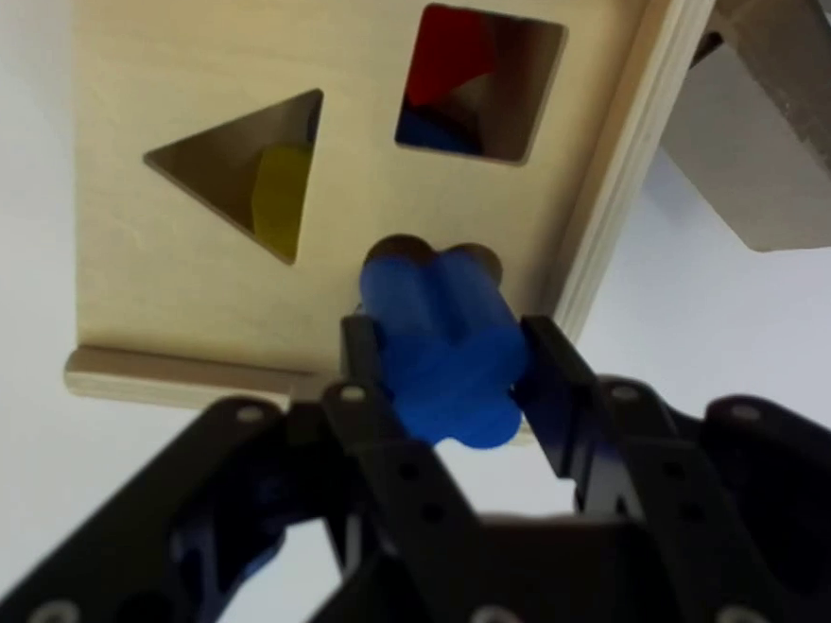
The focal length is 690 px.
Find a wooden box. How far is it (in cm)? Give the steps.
Pixel: (231, 25)
Opposite edges: (77, 173), (643, 173)
Size in the image = 643 − 77 = 566 px
Real size ≈ 13.8 cm
Distance = focal length × real size ÷ size in the image = 690 × 13.8 ÷ 566 = 16.8 cm
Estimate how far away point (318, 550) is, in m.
0.433
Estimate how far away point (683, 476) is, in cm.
9.5
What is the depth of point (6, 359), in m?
0.358
